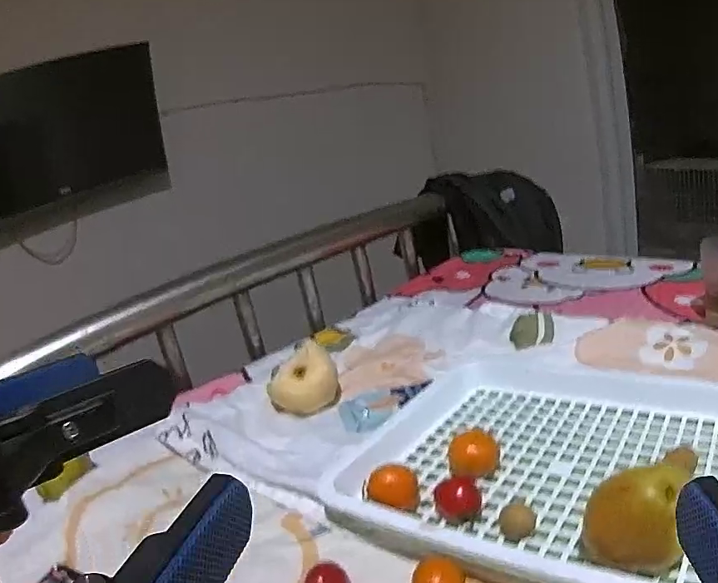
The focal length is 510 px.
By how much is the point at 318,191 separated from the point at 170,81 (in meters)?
0.808

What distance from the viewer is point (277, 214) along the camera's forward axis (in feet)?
6.784

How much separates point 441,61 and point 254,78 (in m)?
1.020

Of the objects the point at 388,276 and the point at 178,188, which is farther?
the point at 388,276

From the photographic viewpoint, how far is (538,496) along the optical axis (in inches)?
13.44

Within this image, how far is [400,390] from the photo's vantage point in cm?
54.8

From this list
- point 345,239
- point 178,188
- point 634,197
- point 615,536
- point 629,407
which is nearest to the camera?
point 615,536

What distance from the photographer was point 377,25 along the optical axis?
7.533 feet

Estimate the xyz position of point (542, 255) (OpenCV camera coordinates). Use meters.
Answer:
(0.379, -0.078, 1.018)

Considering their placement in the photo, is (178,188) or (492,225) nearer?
(492,225)

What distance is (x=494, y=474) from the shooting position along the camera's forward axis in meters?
0.382

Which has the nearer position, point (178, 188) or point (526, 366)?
point (526, 366)

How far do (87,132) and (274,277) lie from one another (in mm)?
1095

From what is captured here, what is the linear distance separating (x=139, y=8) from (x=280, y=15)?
0.631 m

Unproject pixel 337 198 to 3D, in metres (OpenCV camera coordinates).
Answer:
(-0.103, -0.414, 2.264)

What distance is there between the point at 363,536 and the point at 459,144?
2.393m

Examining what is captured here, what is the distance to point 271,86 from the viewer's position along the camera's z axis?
1.980m

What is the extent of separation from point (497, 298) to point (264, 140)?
1460mm

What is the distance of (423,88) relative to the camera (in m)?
2.534

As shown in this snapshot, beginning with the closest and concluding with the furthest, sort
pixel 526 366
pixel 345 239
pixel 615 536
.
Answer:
pixel 615 536
pixel 526 366
pixel 345 239

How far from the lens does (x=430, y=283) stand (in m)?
0.975

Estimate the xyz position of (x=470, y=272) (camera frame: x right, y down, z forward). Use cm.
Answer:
(21.9, -3.9, 99.6)

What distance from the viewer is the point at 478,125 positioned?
237.7 centimetres
